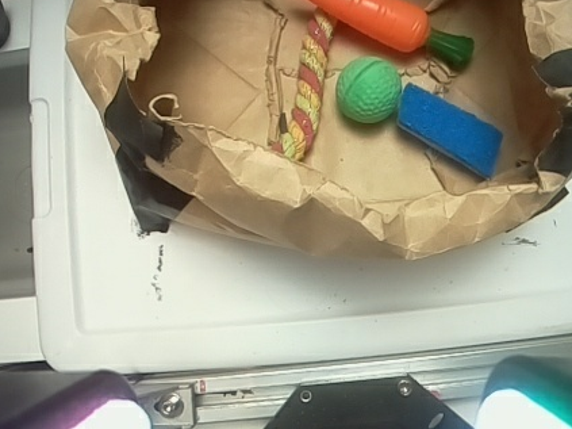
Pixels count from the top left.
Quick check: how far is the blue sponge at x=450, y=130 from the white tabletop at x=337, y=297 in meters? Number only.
0.135
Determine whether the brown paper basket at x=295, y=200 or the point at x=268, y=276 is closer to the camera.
brown paper basket at x=295, y=200
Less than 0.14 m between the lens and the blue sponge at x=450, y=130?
nope
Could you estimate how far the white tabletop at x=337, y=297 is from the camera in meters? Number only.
0.315
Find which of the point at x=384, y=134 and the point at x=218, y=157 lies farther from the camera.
point at x=384, y=134
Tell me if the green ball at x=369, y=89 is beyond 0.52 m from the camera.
nope
